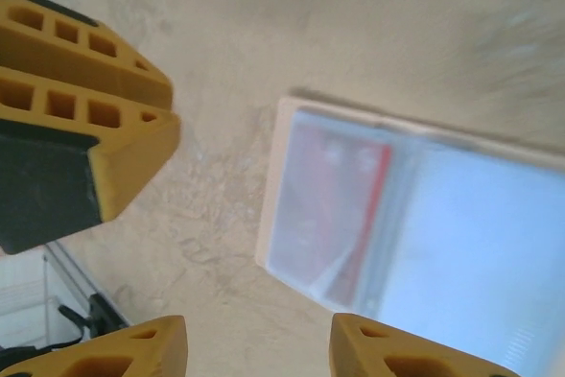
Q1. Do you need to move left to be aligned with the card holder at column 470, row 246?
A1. no

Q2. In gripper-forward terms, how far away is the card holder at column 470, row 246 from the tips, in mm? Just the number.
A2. 57

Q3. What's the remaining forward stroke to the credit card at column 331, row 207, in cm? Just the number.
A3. 10.8

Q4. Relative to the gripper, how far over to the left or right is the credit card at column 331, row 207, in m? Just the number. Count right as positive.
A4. 0.038

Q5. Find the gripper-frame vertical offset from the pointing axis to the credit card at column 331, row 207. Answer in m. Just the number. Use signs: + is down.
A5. 0.024

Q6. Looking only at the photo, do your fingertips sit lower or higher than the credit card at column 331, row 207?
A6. lower

